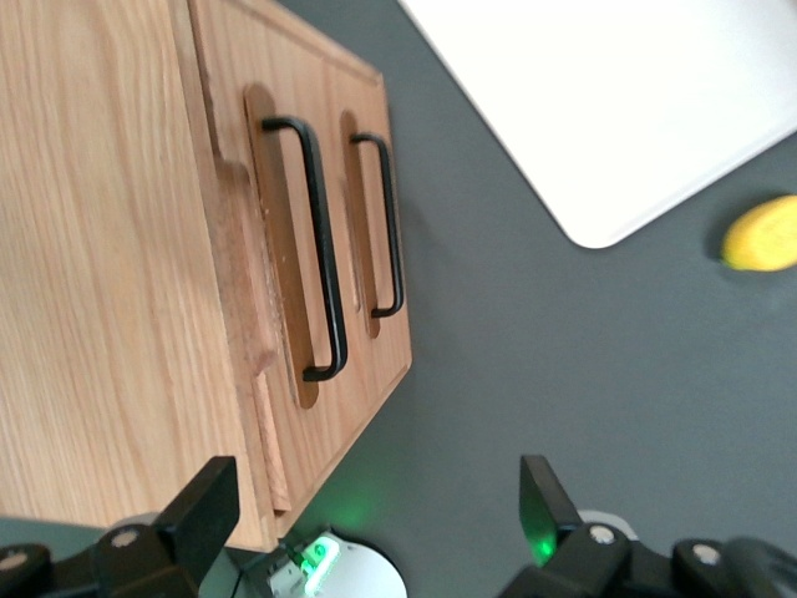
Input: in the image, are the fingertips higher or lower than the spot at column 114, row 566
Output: The fingertips are higher in the image.
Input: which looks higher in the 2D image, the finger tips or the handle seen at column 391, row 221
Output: The handle seen at column 391, row 221 is higher in the 2D image.
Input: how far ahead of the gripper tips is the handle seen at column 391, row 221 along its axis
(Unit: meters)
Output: Roughly 0.292 m ahead of the tips.
